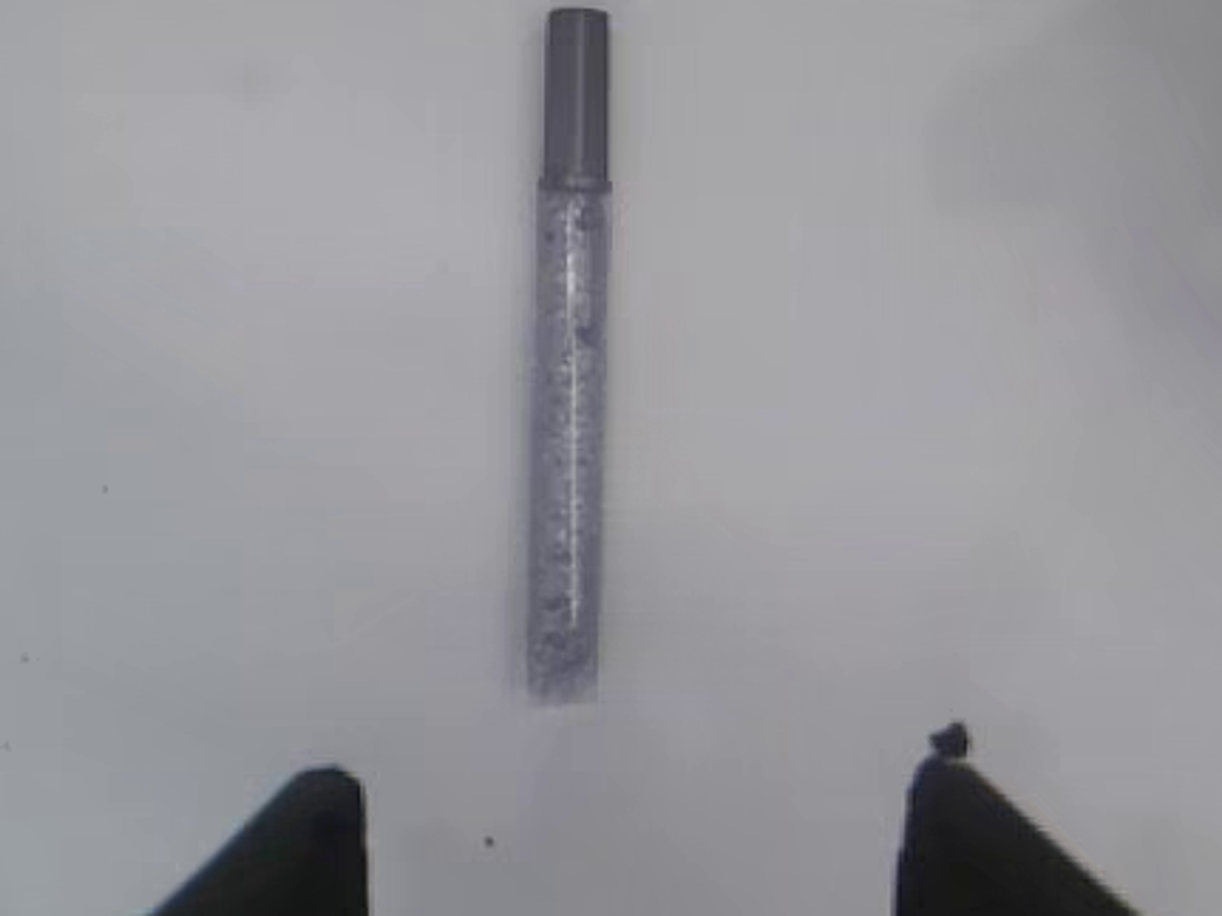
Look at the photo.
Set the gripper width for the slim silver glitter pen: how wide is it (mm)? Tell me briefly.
It measures about 14 mm.
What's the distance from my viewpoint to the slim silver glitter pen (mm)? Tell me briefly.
Somewhere near 259 mm.
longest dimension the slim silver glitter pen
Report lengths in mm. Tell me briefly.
About 129 mm.
